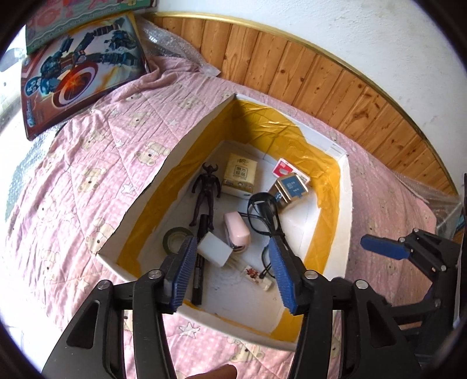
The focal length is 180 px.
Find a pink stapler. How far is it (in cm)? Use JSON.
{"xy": [237, 230], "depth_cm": 25.5}
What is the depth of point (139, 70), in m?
0.399
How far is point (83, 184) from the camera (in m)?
0.258
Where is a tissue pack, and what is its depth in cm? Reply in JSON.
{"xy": [240, 178], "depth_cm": 30.3}
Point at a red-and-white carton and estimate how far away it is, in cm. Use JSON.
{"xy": [284, 169], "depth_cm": 33.1}
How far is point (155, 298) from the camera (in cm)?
6.1
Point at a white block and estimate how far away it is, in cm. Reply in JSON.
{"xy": [214, 248], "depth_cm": 23.1}
